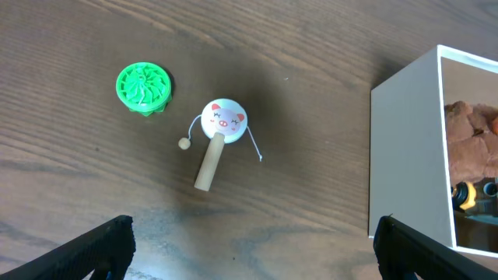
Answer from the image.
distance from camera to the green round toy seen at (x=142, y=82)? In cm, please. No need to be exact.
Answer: ~25 cm
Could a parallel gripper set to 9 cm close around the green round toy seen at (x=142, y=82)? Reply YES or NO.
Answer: YES
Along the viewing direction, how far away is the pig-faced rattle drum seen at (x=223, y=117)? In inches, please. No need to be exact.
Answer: ~11 in
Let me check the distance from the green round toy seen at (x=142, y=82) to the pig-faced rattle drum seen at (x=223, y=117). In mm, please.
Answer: ~87 mm
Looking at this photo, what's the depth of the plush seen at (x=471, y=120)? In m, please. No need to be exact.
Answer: ~0.26 m
